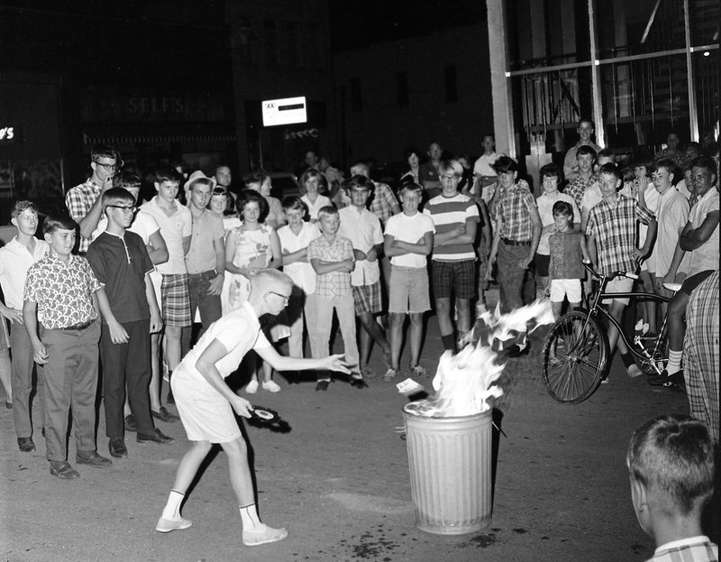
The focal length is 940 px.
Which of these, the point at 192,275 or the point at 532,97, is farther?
the point at 532,97

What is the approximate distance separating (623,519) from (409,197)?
496 centimetres

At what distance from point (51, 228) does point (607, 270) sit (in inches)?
217

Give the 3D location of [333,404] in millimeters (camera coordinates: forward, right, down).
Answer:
(9078, -257, 1194)

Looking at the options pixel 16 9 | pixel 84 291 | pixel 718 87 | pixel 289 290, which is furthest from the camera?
pixel 16 9

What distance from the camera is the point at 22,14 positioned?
2712 cm

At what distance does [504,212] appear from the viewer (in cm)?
1090

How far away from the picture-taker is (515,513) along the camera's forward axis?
6051 mm

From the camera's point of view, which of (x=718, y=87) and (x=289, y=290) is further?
(x=289, y=290)

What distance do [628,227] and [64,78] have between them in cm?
2350

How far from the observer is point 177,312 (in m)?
8.76

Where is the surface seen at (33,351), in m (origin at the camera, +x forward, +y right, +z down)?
(7.03, -2.45, 0.53)

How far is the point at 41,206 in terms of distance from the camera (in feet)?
82.7

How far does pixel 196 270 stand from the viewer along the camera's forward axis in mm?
9305

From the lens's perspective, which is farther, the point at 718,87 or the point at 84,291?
the point at 84,291

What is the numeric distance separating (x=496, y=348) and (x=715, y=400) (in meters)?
5.39

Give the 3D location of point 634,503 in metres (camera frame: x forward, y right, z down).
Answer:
(2.93, 0.86, 0.69)

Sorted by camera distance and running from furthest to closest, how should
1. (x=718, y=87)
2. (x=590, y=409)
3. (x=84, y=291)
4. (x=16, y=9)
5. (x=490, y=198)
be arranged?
(x=16, y=9) > (x=490, y=198) > (x=590, y=409) > (x=84, y=291) > (x=718, y=87)

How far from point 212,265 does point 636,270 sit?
4.32 m

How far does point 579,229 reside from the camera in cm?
1056

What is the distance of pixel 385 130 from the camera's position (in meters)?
56.8

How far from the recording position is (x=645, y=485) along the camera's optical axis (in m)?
2.85

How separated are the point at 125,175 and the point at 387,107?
49.3 metres
